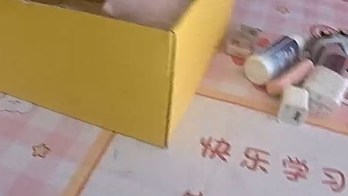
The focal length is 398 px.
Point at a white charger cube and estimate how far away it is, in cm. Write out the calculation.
Pixel: (293, 103)
Edge pixels: (290, 123), (298, 86)
Apparent span = √((298 - 290)² + (123 - 86)²) = 38 px
Actual span ≈ 3.6 cm
Distance from the camera = focal length · actual span / apparent span = 398 · 3.6 / 38 = 37.7 cm
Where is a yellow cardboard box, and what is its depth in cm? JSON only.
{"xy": [83, 49], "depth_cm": 30.2}
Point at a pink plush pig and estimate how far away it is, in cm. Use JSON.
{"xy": [149, 1], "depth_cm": 40.1}
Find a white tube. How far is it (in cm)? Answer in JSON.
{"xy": [276, 57], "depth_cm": 40.5}
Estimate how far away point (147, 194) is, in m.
0.310
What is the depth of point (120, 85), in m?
0.314
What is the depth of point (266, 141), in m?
0.358
